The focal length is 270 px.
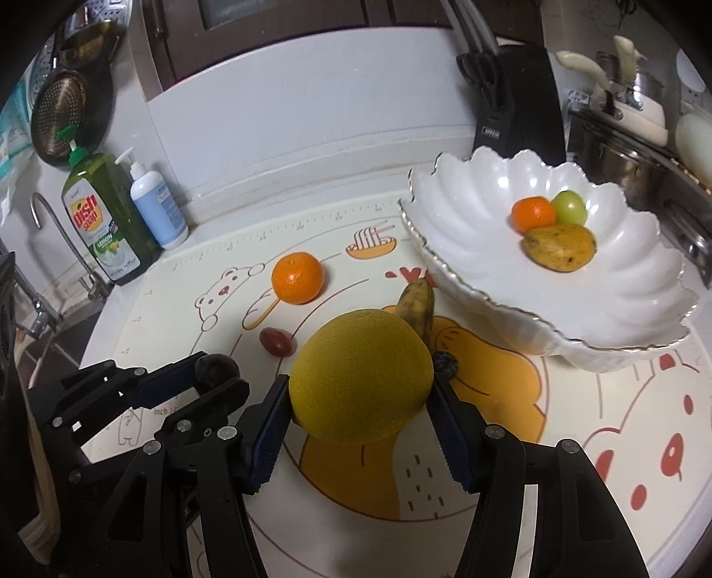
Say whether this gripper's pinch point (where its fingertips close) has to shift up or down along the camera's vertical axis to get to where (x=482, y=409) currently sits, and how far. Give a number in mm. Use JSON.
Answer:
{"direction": "down", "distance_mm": 29}

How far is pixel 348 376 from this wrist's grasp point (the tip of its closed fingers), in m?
0.040

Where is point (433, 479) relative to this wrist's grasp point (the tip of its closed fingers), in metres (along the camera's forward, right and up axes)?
(0.001, 0.041, -0.063)

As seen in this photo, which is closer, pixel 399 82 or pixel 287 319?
pixel 287 319

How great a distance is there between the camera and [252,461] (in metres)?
0.067

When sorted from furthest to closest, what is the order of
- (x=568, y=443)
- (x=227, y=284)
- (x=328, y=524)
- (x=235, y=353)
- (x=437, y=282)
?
1. (x=227, y=284)
2. (x=235, y=353)
3. (x=437, y=282)
4. (x=328, y=524)
5. (x=568, y=443)

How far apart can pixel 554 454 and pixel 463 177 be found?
0.920 feet

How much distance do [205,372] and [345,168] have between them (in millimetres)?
377

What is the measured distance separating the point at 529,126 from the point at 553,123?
58 millimetres

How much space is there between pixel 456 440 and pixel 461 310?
0.474 feet

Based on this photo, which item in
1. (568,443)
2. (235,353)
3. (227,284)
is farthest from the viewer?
(227,284)

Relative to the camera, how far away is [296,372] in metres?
0.102

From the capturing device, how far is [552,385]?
150 millimetres

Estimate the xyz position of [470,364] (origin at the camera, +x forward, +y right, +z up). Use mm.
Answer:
(175, 76, -40)

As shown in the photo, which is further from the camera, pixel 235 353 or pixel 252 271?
pixel 252 271

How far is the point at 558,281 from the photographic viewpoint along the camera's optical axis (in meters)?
0.198

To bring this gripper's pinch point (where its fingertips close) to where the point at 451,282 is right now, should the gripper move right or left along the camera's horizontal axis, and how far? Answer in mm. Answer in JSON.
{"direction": "right", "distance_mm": 48}

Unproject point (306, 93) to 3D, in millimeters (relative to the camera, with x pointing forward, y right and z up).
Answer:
(311, -78, 313)

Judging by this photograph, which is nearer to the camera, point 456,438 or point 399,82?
point 456,438

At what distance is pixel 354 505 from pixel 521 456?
10.9 centimetres

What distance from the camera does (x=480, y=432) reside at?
0.244ft

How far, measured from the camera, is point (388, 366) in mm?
92

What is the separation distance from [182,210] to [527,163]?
1.713 ft

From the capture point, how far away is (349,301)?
231 mm

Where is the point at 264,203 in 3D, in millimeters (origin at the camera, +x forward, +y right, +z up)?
(399, -153, 164)

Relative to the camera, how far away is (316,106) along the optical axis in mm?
328

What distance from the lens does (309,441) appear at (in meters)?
0.157
